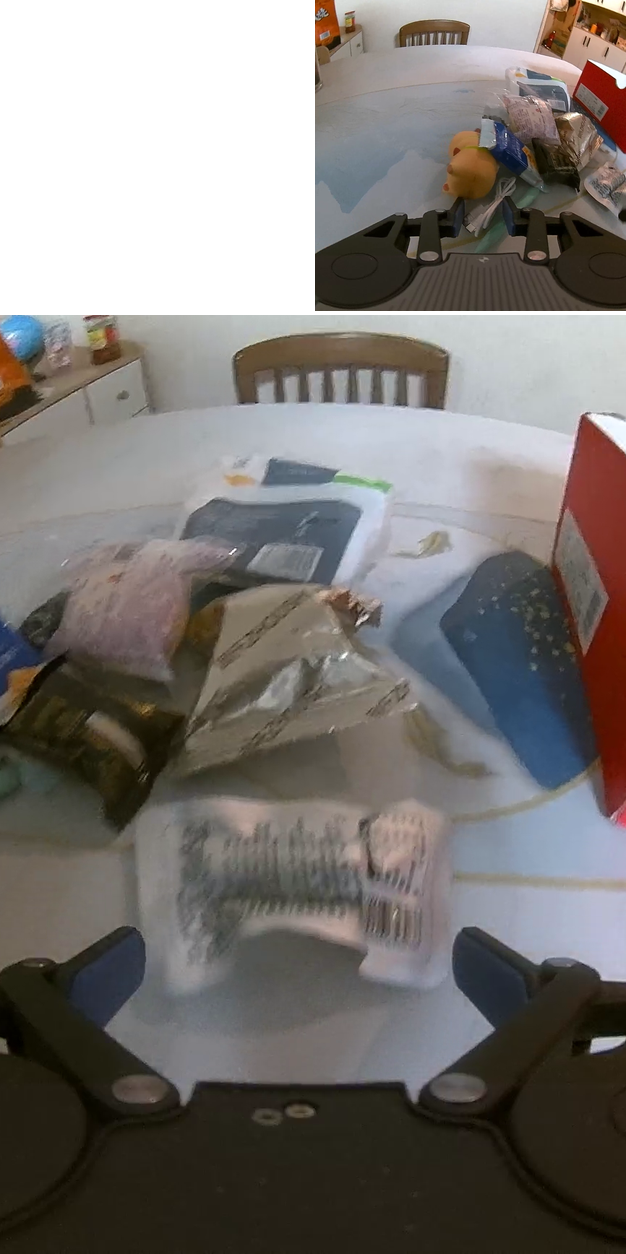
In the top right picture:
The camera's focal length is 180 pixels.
Q1. Where along the depth axis is the point at [571, 178], counting from the camera? Reply in plain English.
A1. Relative to the camera, the point at [571, 178] sits at a depth of 7.4 inches.

Q2. How much distance lies between the point at [571, 178] and the point at [462, 156], point to point? Reply in plain English.
A2. Between the point at [571, 178] and the point at [462, 156], the distance is 5.1 inches.

Q3. Give the 3D distance separating the point at [531, 149] and the point at [385, 225]. Reply in plain English.
A3. Going straight from the point at [531, 149] to the point at [385, 225] covers 6.8 inches.

Q4. Is the gap between the camera and the point at [567, 38] smaller than 140 inches? Return a boolean.
A4. True

Q5. Please determine how far apart the point at [558, 97] and the point at [331, 206] are. Reply in plain English.
A5. In the real scene, the point at [558, 97] and the point at [331, 206] are separated by 13.9 inches, point to point.

Q6. How far from the camera would you say the point at [462, 156] is? Reply in plain English.
A6. The range from the camera to the point at [462, 156] is 6.1 inches.

